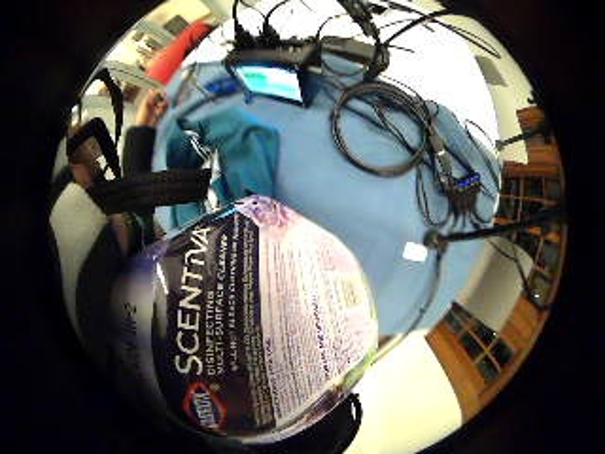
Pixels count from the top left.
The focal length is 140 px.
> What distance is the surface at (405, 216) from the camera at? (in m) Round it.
approximately 0.19m
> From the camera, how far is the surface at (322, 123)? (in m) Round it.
approximately 0.18m
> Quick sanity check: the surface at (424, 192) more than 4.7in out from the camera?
yes
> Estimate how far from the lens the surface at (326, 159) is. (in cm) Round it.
approximately 19cm
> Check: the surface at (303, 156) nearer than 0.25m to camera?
yes
